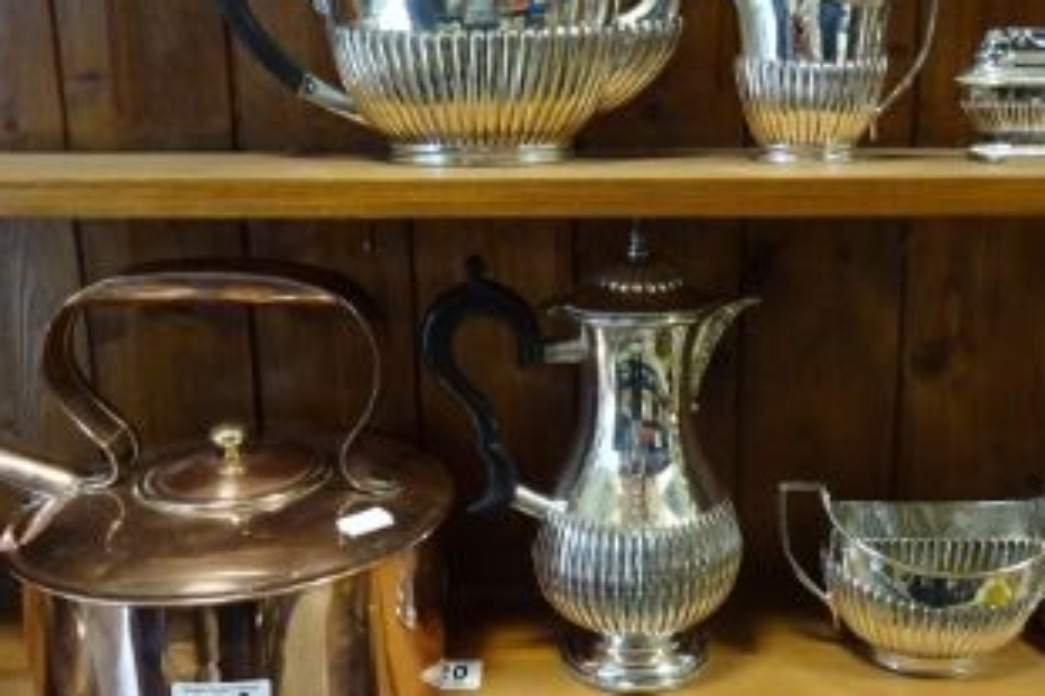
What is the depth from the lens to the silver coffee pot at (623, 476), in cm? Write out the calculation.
Opposite edges: (635, 225), (635, 694)
Real span across the view ≈ 29.2 cm
Span in the image = 694 - 225 = 469 px
Focal length ≈ 1210 px
Depth = focal length × real span / span in the image = 1210 × 29.2 / 469 = 75.3 cm
